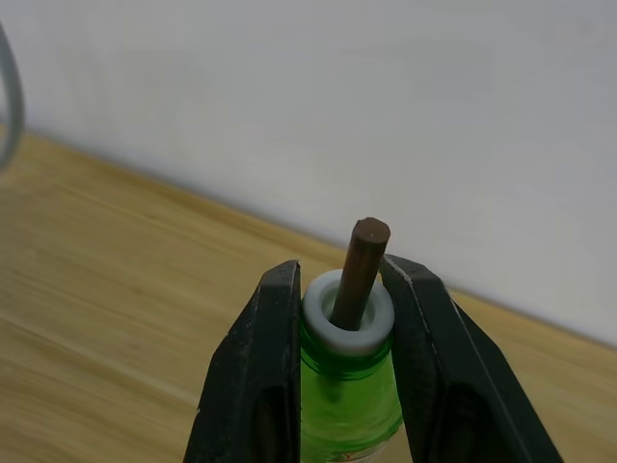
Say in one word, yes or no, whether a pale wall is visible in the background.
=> Yes
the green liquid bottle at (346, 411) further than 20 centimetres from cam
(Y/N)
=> N.
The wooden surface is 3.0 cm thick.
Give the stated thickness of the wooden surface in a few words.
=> 3.0 cm
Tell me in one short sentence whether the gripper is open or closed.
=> The gripper is partly open, with a gap between its fingers.
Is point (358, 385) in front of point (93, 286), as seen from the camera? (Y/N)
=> Y.
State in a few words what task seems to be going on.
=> Putting a brown stick into a bottle, or removing it
